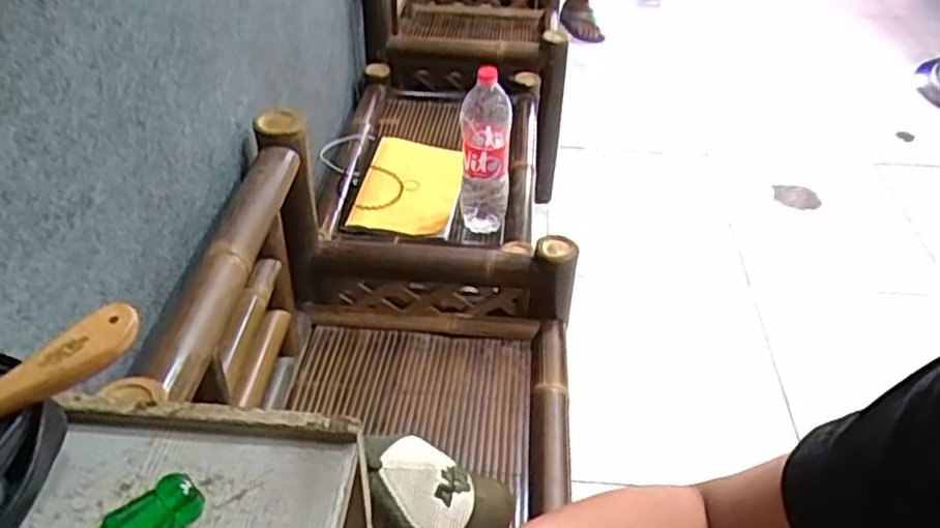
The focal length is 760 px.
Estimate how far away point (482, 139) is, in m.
1.355
